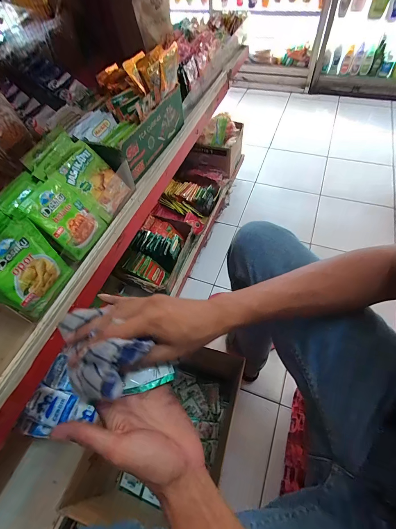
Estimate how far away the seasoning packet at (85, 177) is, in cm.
46.7
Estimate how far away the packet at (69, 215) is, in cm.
42.0
